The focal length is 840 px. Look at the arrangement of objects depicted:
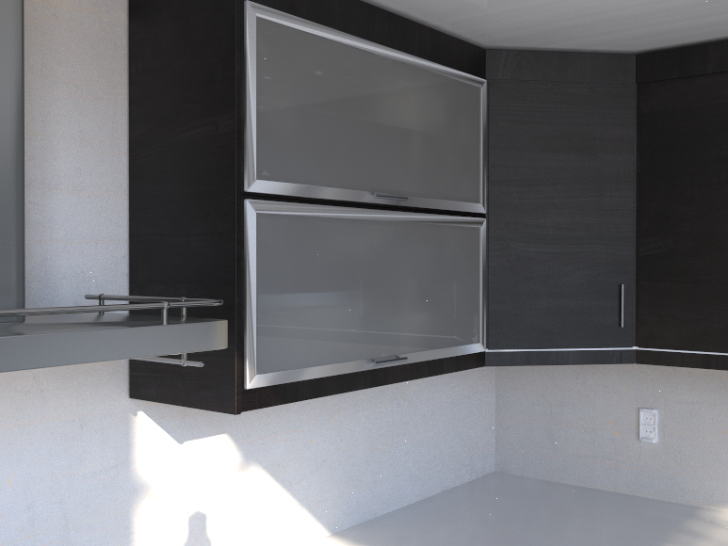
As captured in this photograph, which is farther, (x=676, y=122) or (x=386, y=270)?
(x=676, y=122)

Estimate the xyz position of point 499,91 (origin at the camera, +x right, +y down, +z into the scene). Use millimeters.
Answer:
(387, -518, 2356)

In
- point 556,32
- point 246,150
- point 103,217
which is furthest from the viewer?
point 556,32

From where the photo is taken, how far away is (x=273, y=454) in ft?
7.29

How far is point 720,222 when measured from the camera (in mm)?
2243

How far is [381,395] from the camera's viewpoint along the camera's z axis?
2572mm

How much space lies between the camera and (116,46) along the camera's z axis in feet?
6.07

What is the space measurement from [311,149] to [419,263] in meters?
0.47

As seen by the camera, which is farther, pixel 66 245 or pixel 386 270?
pixel 386 270

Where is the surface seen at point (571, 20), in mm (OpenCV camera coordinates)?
(530, -648, 2099)

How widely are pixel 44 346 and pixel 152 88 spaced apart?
81cm

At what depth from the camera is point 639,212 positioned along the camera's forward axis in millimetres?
2396

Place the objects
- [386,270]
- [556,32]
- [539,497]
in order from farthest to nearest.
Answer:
[539,497] > [556,32] > [386,270]

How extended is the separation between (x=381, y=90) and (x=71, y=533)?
1.19 metres

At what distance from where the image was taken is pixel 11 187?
1362 mm

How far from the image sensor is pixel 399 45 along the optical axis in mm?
2048

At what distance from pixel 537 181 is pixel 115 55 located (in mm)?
1184

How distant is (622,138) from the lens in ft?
7.84

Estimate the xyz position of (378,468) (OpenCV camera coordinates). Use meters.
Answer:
(0.04, 0.60, 2.56)

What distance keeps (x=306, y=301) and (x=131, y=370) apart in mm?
422

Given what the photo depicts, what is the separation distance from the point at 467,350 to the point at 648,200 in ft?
2.26

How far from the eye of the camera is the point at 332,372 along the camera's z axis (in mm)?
1858
